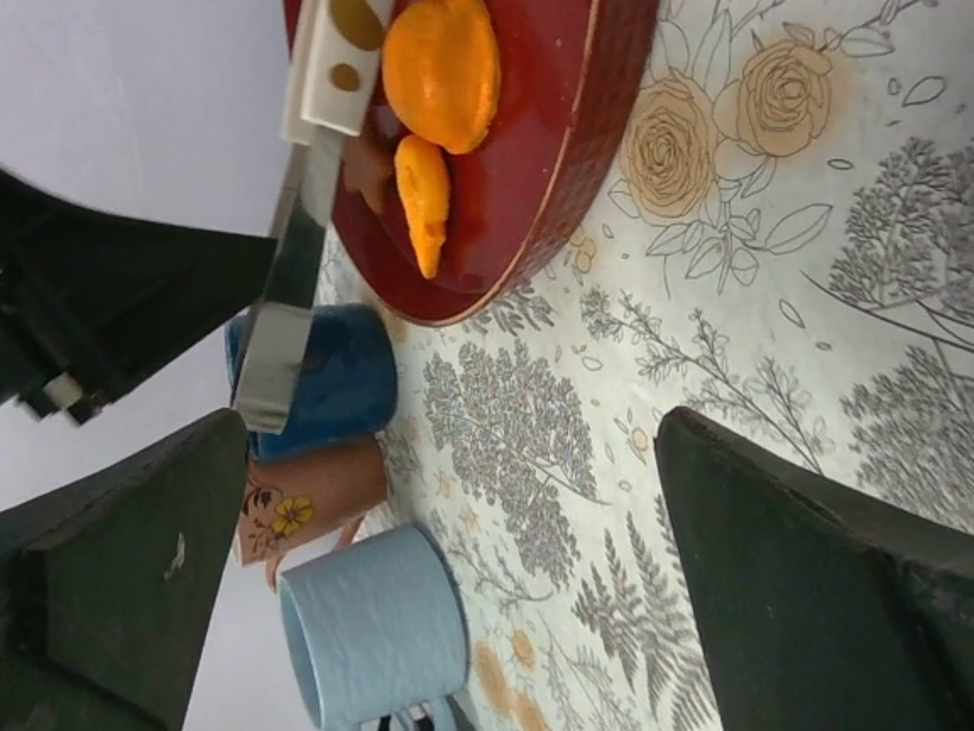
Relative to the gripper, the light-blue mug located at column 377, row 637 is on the left.
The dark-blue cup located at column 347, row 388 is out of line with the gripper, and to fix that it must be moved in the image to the right.
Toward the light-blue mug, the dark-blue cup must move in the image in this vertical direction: down.
